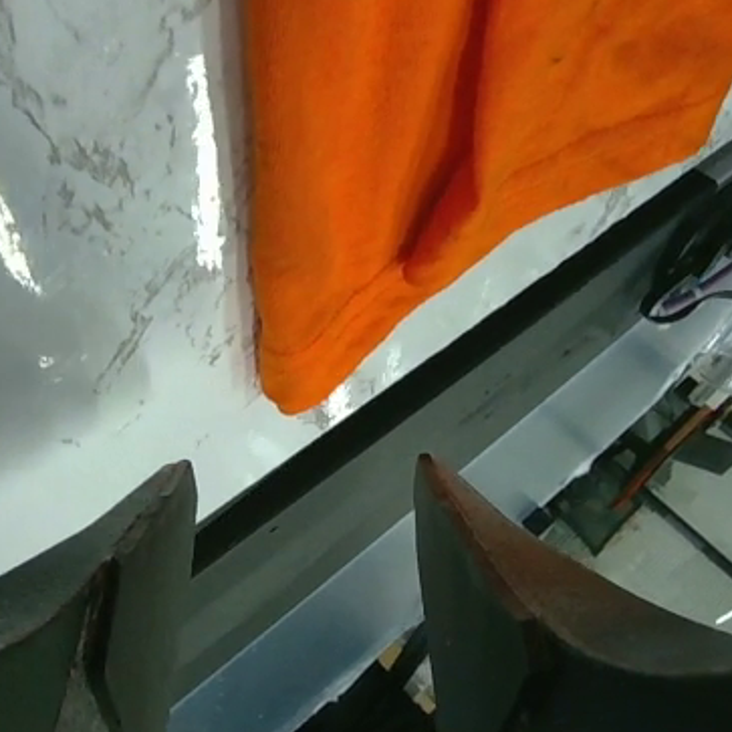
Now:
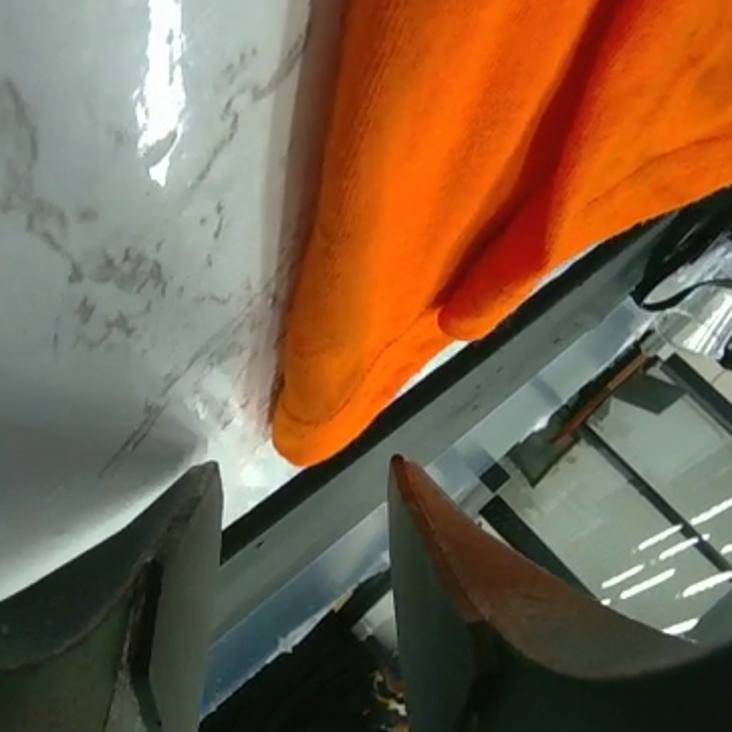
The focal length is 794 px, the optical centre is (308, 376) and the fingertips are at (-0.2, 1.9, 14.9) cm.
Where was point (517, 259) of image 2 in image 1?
[457, 203]
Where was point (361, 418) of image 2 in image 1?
[339, 362]
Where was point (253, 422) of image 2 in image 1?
[241, 366]
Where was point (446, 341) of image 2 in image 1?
[416, 297]
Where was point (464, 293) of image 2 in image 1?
[421, 245]
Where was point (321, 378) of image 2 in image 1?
[287, 303]
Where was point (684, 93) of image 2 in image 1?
[604, 62]
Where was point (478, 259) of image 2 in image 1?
[430, 215]
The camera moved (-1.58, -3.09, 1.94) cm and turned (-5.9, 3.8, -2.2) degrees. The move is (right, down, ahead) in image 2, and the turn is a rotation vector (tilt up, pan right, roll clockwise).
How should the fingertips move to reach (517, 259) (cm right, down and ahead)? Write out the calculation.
In image 1: (457, 203)
Lens distortion: small
Corrected for the turn = (457, 203) rotated by (5.9, -3.8, 2.2) degrees = (415, 122)
Disparity in y = 122 - 259 = -137 px
Pixels from centre = 122 - 376 = -254 px
Depth = (focal length * move down - pixels from centre * move ahead) / disparity = (794 * (-3.09) - (-254) * 1.94) / (-137) = (-2453.46 - (-492.76)) / (-137) = -1960.7 / (-137) = 14.3 cm
Right of the camera = (x - centre x) * depth / focal length = (517 - 308) * 14.3 / 794 = 3.8 cm
Down from the camera = (y - centre y) * depth / focal length = (259 - 376) * 14.3 / 794 = -2.1 cm
From the fingertips = (right, down, depth) - fingertips = (3.8, -2.1, 14.3) - (-0.2, 1.9, 14.9) = (4.0, -4.0, -0.6) cm
If I closed now, would that point be between the fingertips? no
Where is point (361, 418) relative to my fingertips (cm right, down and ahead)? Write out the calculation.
In image 1: (339, 362)
Lens distortion: small
Corrected for the turn = (339, 362) rotated by (5.9, -3.8, 2.2) degrees = (288, 280)
Disparity in y = 280 - 418 = -138 px
Pixels from centre = 280 - 376 = -96 px
Depth = (focal length * move down - pixels from centre * move ahead) / disparity = (794 * (-3.09) - (-96) * 1.94) / (-138) = (-2453.46 - (-186.24)) / (-138) = -2267.22 / (-138) = 16.4 cm
Right of the camera = (x - centre x) * depth / focal length = (361 - 308) * 16.4 / 794 = 1.1 cm
Down from the camera = (y - centre y) * depth / focal length = (418 - 376) * 16.4 / 794 = 0.9 cm
From the fingertips = (right, down, depth) - fingertips = (1.1, 0.9, 16.4) - (-0.2, 1.9, 14.9) = (1.3, -1.0, 1.5) cm
If I closed now, would that point be between the fingertips? no
